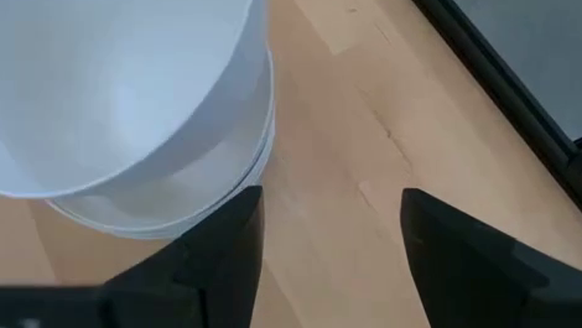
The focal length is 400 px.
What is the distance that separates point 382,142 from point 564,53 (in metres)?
1.391

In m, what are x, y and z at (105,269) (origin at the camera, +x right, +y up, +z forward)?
(-0.138, -0.078, 0.302)

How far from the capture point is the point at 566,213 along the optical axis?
12.65 inches

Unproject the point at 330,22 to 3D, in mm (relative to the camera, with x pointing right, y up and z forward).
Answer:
(36, 131, 365)

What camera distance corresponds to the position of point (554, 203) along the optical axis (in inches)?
12.74

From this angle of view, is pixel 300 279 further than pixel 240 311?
Yes

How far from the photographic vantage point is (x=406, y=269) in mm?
309

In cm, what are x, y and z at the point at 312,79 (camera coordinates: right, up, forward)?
(1.9, 7.4, 35.0)

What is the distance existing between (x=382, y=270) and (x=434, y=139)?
11.7cm

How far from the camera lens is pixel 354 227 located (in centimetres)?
31.7

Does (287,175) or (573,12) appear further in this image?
(573,12)

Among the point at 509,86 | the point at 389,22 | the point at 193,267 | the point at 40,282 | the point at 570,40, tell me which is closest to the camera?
the point at 193,267

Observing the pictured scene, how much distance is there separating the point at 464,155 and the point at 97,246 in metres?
0.301

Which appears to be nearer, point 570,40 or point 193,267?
point 193,267

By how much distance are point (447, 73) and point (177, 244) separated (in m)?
0.335

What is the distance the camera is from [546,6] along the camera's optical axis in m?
1.410

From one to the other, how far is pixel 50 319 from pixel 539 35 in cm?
167.8

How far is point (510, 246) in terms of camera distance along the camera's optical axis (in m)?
0.072

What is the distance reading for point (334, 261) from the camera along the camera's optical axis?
309 millimetres

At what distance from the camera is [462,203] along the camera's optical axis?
0.323 metres

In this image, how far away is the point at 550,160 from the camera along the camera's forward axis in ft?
1.072

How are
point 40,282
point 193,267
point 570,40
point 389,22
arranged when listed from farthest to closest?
1. point 570,40
2. point 389,22
3. point 40,282
4. point 193,267

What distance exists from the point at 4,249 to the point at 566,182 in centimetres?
44.2
